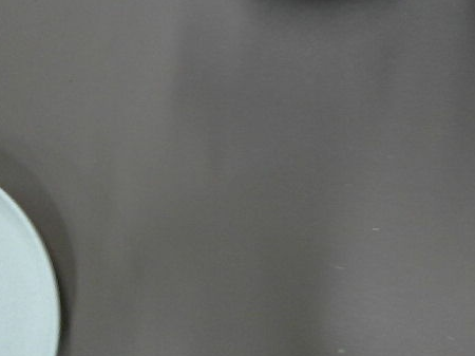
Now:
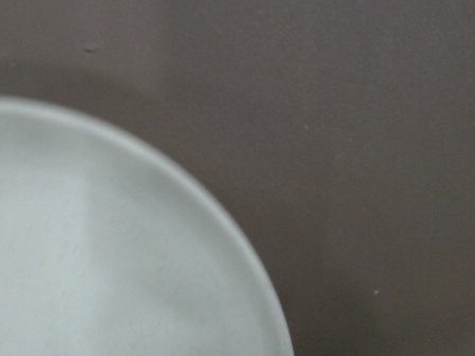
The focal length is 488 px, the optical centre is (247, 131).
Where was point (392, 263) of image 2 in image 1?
[132, 232]
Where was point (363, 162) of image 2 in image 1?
[119, 178]
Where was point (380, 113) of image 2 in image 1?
[127, 153]
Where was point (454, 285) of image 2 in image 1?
[163, 244]
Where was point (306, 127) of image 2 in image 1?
[92, 160]
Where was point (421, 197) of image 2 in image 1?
[147, 197]
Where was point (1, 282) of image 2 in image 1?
out of view
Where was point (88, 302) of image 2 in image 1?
out of view
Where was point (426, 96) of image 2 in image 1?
[149, 145]
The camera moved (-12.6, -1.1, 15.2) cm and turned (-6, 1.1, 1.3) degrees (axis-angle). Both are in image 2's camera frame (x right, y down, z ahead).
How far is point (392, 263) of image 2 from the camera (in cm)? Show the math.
Match in image 1: (132, 232)
Lens distortion: small
Without the rotation = (132, 232) rotated by (6, -1.1, -1.3) degrees = (126, 183)
Shift in x = 126 - 392 = -266 px
Pixels from centre = 126 - 247 = -121 px
Depth = (focal length * move right - pixels from centre * move ahead) / shift = (488 * (-12.6) - (-121) * 15.2) / (-266) = (-6148.8 - (-1839.2)) / (-266) = -4309.6 / (-266) = 16.2 cm
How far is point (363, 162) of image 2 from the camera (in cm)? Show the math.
Match in image 1: (119, 178)
Lens distortion: small
Without the rotation = (119, 178) rotated by (6, -1.1, -1.3) degrees = (110, 130)
Shift in x = 110 - 363 = -253 px
Pixels from centre = 110 - 247 = -137 px
Depth = (focal length * move right - pixels from centre * move ahead) / shift = (488 * (-12.6) - (-137) * 15.2) / (-253) = (-6148.8 - (-2082.4)) / (-253) = -4066.4 / (-253) = 16.1 cm
